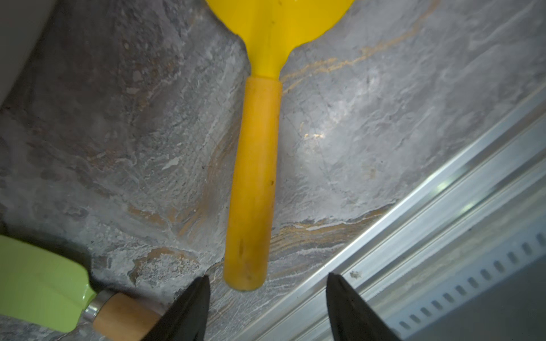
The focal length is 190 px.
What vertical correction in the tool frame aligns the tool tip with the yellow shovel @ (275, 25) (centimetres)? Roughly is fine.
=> 10 cm up
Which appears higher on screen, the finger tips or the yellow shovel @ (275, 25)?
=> the yellow shovel @ (275, 25)
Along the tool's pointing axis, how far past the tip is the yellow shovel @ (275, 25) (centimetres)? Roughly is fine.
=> about 3 cm
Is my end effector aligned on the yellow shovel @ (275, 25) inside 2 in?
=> nope
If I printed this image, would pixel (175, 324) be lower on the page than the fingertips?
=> yep
